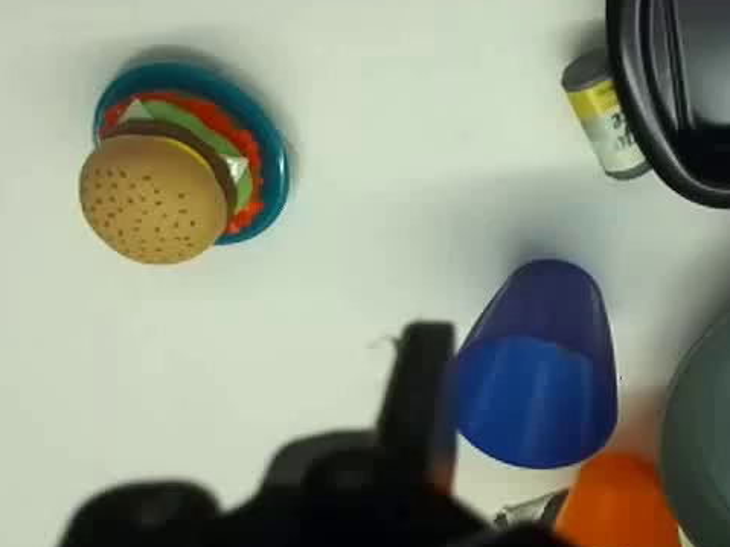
(1) Range to pixel column 605, row 508?
a: 1.186 m
b: 0.808 m
c: 0.550 m
d: 1.742 m
Solution: c
(2) Range to pixel column 16, row 118?
a: 0.587 m
b: 1.139 m
Solution: a
(3) Range to pixel column 442, row 119?
a: 0.352 m
b: 0.522 m
Solution: b
(4) Range to pixel column 692, row 183?
a: 0.933 m
b: 0.471 m
Solution: b
(5) Range to pixel column 23, row 546?
a: 1.622 m
b: 0.793 m
Solution: b
(6) Range to pixel column 147, row 244?
a: 0.319 m
b: 0.521 m
Solution: b
(7) distance camera pixel column 500, row 198
a: 1.036 m
b: 0.536 m
Solution: b
